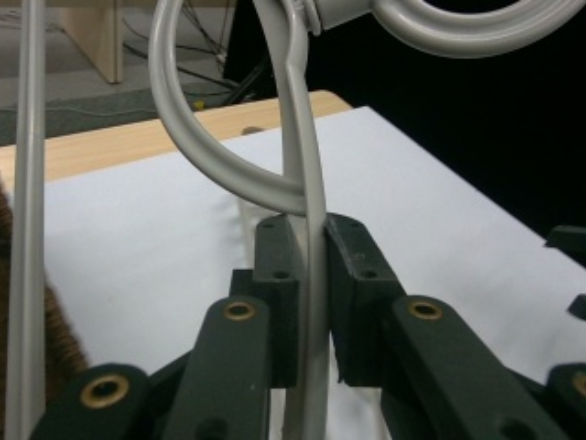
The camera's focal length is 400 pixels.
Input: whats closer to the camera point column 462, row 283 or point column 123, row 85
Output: point column 462, row 283
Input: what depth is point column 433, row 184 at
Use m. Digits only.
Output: 0.63
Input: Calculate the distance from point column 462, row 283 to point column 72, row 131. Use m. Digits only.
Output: 1.44
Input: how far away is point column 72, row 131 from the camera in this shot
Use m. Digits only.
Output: 1.42
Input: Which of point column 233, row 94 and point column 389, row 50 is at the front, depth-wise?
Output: point column 389, row 50
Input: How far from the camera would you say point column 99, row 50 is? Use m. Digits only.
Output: 1.65
